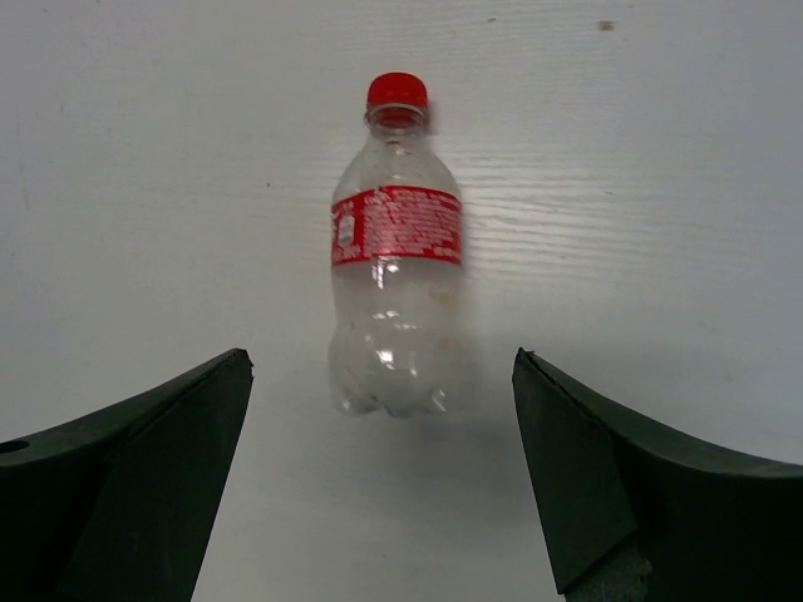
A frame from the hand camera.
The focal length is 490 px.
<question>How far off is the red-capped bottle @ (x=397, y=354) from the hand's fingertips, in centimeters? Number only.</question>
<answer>6</answer>
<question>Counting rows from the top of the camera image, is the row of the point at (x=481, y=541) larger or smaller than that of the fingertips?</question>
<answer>larger</answer>
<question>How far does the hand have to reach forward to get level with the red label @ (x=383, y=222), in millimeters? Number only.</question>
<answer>75</answer>
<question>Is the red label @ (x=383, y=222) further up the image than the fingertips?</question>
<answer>yes</answer>
